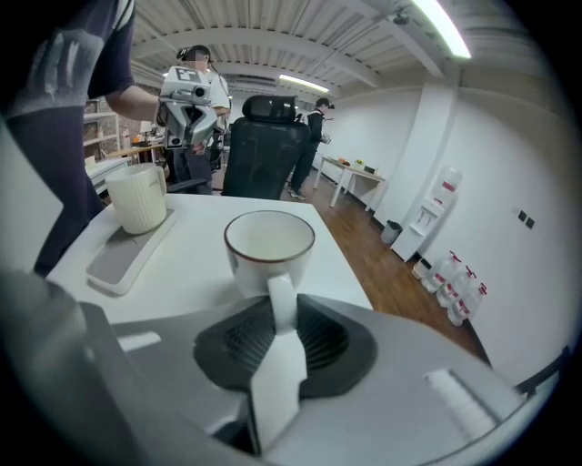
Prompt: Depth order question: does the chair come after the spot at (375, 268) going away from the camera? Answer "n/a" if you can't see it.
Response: No.

